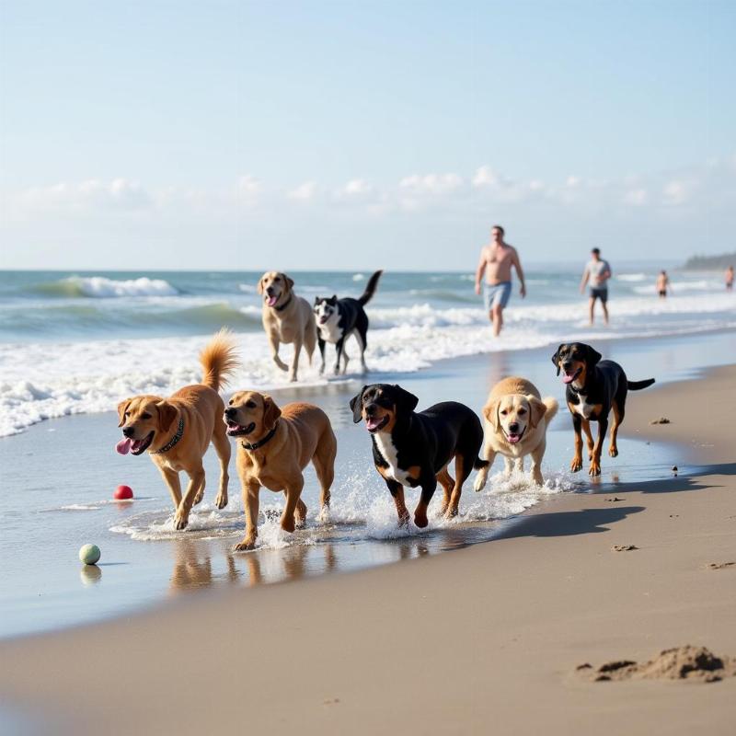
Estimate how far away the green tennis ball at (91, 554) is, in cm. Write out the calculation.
Edge pixels: (78, 554), (101, 554)
Actual span ≈ 11.6 cm
Apparent span = 101 − 78 = 23 px
Focal length ≈ 1070 px
Depth = focal length × actual span ÷ apparent span = 1070 × 11.6 ÷ 23 = 539.7 cm
